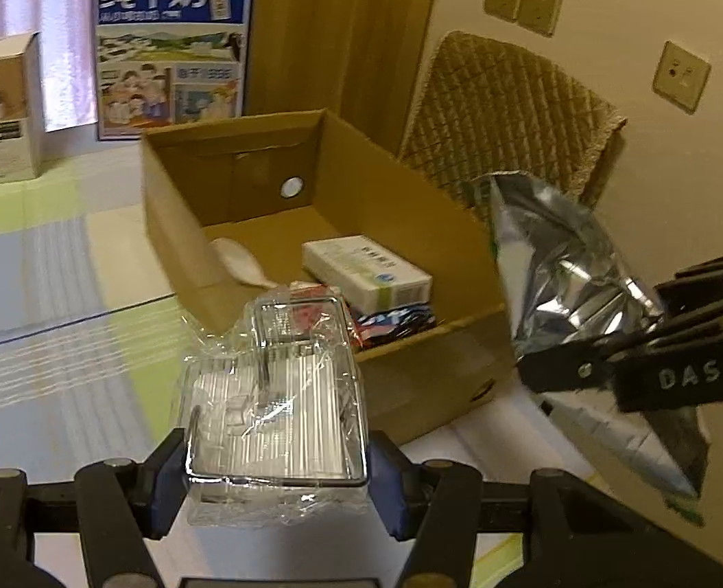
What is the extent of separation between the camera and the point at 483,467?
38.5cm

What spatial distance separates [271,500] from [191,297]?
298mm

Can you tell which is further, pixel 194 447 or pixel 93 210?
pixel 93 210

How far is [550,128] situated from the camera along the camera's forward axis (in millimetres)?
796

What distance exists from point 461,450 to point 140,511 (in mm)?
337

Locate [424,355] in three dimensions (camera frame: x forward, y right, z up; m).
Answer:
(0.305, 0.038, -0.036)

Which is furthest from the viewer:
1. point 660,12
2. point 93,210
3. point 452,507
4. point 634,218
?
point 634,218

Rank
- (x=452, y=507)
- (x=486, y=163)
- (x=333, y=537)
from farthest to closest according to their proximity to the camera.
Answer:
(x=486, y=163), (x=333, y=537), (x=452, y=507)

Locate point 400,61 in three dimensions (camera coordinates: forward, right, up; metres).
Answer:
(1.035, 0.099, 0.502)

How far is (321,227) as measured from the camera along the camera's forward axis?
23.37 inches

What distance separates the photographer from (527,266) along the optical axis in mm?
205

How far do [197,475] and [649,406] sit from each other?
141mm

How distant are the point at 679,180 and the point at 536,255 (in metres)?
0.68

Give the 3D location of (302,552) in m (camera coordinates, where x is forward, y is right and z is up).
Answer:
(0.304, -0.034, -0.168)

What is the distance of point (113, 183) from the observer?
1.948 feet

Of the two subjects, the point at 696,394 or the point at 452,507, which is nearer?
the point at 452,507

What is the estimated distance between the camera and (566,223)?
0.19m

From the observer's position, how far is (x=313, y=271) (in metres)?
0.51

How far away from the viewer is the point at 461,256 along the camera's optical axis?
1.428 ft

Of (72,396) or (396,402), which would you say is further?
(72,396)

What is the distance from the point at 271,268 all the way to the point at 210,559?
30.6 centimetres

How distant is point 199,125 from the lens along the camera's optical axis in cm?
46.9

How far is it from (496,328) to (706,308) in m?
0.19
